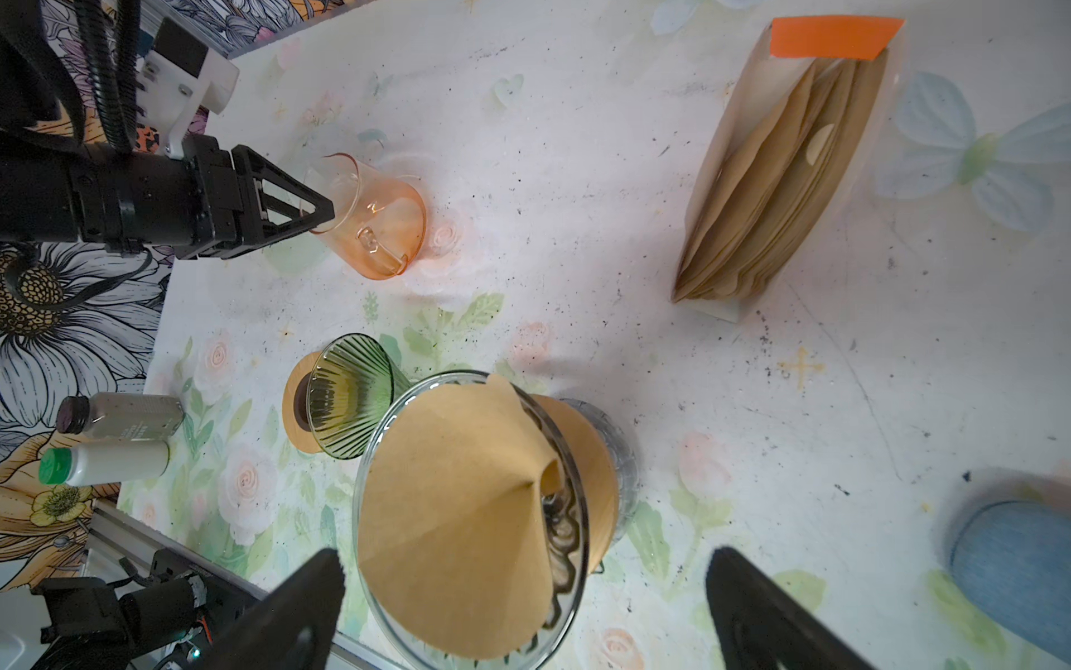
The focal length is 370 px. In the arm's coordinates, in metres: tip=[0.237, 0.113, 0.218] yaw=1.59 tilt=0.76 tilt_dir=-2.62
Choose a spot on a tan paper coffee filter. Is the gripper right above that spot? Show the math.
Tan paper coffee filter: at (452, 526)
Going straight down, the gripper lands at: (566, 531)
Gap right in the picture ≈ -0.070 m
Gap up in the picture ≈ -0.013 m
Picture right, in the arm's axes = (cos(yaw), sin(yaw)) = (cos(1.59), sin(1.59)) = (-0.019, 1.000)
Picture up, in the arm's axes = (-sin(yaw), cos(yaw)) = (-1.000, -0.019)
Move = gap right × picture right + gap up × picture up = -0.070 × (-0.019, 1.000) + (-0.013) × (-1.000, -0.019) = (0.014, -0.070) m
Goal = tip + move = (0.237, 0.113) + (0.014, -0.070) = (0.251, 0.043) m
Distance to move = √(0.014² + (-0.070)²) = 0.071 m
Lined up (within 0.02 m)? 0.071 ≥ 0.02, so no
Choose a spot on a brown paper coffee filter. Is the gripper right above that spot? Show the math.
Brown paper coffee filter: at (745, 203)
Going straight down, the gripper lands at: (566, 531)
Gap right in the picture ≈ 0.079 m
Gap up in the picture ≈ 0.152 m
Picture right, in the arm's axes = (cos(yaw), sin(yaw)) = (cos(1.59), sin(1.59)) = (-0.019, 1.000)
Picture up, in the arm's axes = (-sin(yaw), cos(yaw)) = (-1.000, -0.019)
Move = gap right × picture right + gap up × picture up = 0.079 × (-0.019, 1.000) + 0.152 × (-1.000, -0.019) = (-0.154, 0.076) m
Goal = tip + move = (0.237, 0.113) + (-0.154, 0.076) = (0.083, 0.189) m
Distance to move = √((-0.154)² + 0.076²) = 0.172 m
Lined up (within 0.02 m)? 0.172 ≥ 0.02, so no
